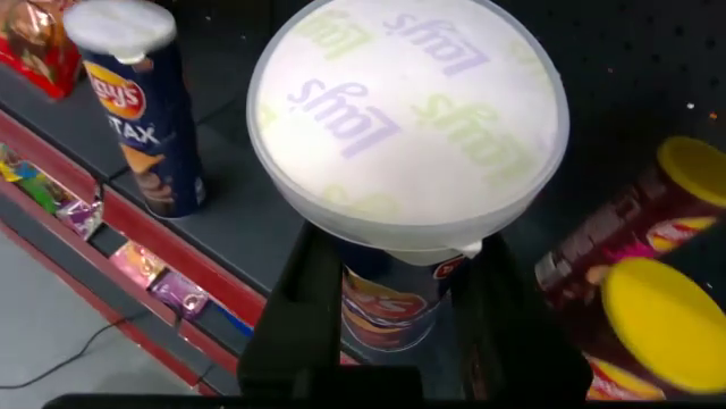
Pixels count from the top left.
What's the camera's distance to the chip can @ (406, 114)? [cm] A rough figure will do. It's roughly 7cm from the lens.
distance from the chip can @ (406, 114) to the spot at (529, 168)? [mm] Around 25mm, point to point.
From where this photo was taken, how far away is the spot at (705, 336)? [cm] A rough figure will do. 18cm.
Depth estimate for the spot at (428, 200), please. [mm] Estimated at 66mm.
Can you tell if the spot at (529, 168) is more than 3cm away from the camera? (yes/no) yes
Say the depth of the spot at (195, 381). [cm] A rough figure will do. The depth is 106cm.
